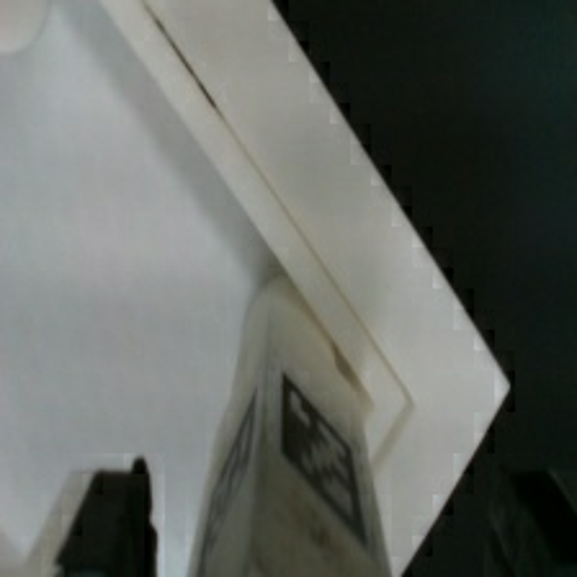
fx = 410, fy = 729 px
The surface at (454, 328) — depth (centimeters)? Round it.
12
How far back from the lens is the surface at (287, 508) (centimeters)? Round it.
7
depth of the surface at (109, 482)
I need it in centimeters. Round it.
8
distance from camera to the surface at (390, 364) (centimeters)? Round it.
12
depth from camera for the surface at (140, 132)
I need it in centimeters. Round it.
13
Measure the surface at (390, 364) to the surface at (109, 482), straight line. I need it in centimeters. Round it.
7
Estimate the real-world distance between the surface at (287, 508) and the surface at (454, 328). I need it in centimeters. Round it.
7
Between the surface at (140, 132) and the surface at (436, 441), what's the distance (centimeters)? Round it.
11
